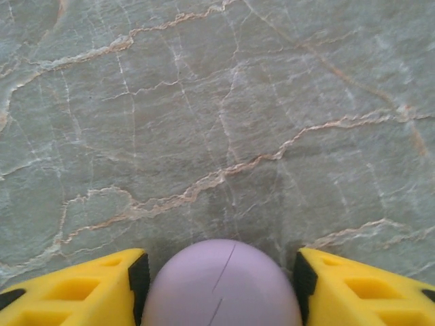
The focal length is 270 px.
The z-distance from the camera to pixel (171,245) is 0.100 meters.
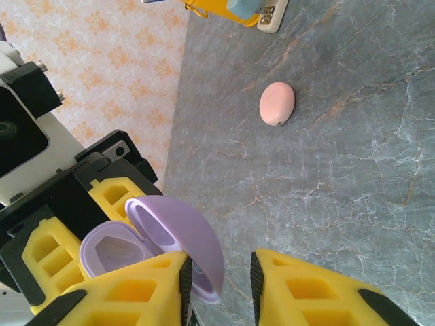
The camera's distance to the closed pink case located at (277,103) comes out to 0.292 meters.
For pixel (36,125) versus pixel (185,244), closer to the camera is pixel (185,244).
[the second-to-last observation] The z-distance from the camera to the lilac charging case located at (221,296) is 0.082 meters.
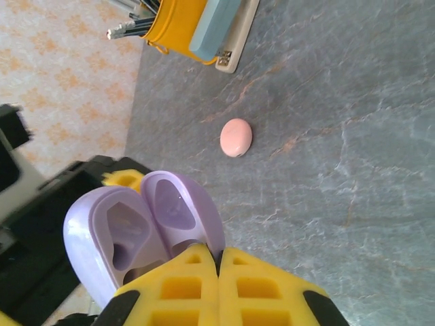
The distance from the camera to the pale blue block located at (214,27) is 0.343 meters.
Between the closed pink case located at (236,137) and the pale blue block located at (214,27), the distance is 0.147 meters.
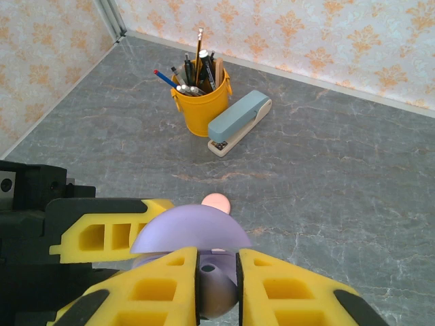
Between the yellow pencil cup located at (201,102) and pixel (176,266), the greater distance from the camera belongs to the yellow pencil cup located at (201,102).
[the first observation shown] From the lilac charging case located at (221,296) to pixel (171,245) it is 0.028 meters.
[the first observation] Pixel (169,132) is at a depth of 0.106 meters.
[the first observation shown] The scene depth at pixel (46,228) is 0.105 meters.
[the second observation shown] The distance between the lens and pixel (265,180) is 0.328 meters.
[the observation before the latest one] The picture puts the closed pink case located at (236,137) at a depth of 0.330 meters.
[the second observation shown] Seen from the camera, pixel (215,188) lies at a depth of 0.449 meters.
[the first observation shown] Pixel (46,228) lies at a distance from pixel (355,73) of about 0.137 meters.
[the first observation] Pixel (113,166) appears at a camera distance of 0.106 meters.
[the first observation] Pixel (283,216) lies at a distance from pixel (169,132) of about 0.055 meters.
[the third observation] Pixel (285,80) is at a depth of 0.307 meters.
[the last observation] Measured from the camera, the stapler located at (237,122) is 0.475 meters away.
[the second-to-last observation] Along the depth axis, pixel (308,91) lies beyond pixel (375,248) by 0.070 meters.
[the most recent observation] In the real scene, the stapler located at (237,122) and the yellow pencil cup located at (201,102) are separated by 0.077 meters, point to point.
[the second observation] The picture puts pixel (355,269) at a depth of 0.211 meters.
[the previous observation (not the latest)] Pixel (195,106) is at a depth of 0.458 meters.
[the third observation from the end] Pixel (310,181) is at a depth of 0.264 meters.
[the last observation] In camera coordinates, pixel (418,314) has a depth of 0.351 meters.
